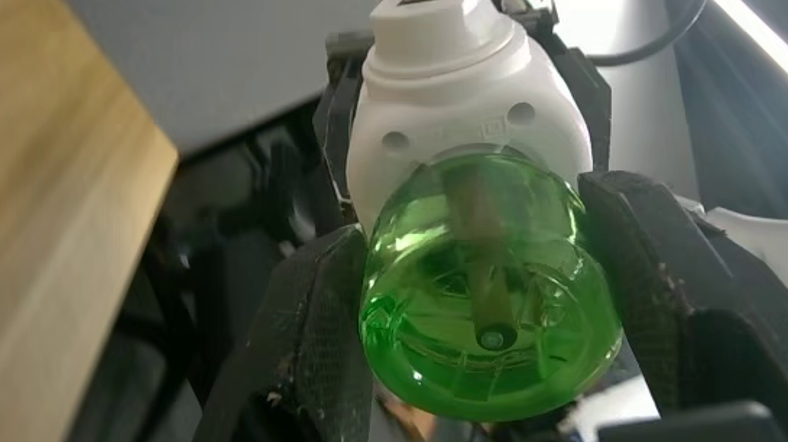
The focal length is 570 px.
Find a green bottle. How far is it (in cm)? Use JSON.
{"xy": [490, 322], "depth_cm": 9.5}
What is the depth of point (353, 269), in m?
0.103
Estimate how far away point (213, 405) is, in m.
0.067
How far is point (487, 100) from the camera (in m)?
0.105
